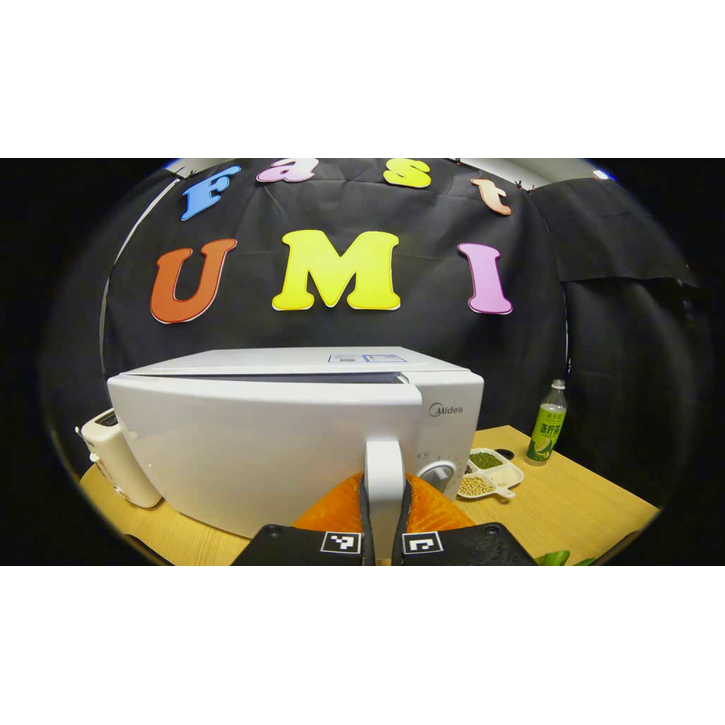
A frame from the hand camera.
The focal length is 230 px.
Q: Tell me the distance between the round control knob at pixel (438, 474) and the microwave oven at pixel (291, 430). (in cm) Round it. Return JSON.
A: {"result_cm": 14}
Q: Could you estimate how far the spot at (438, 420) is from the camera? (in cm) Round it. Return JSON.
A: {"result_cm": 17}
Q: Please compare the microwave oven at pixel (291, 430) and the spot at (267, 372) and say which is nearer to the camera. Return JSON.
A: {"result": "microwave oven at pixel (291, 430)"}
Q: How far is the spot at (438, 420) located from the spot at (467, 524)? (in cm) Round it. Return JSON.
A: {"result_cm": 11}
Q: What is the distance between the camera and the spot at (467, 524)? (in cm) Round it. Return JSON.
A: {"result_cm": 6}
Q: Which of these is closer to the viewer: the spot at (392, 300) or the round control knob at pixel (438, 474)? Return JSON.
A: {"result": "round control knob at pixel (438, 474)"}
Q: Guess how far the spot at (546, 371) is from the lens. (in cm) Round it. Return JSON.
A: {"result_cm": 61}
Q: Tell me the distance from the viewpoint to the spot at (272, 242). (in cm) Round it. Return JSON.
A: {"result_cm": 52}
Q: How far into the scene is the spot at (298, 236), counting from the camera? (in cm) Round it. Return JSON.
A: {"result_cm": 54}
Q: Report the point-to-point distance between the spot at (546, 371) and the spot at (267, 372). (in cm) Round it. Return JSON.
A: {"result_cm": 84}
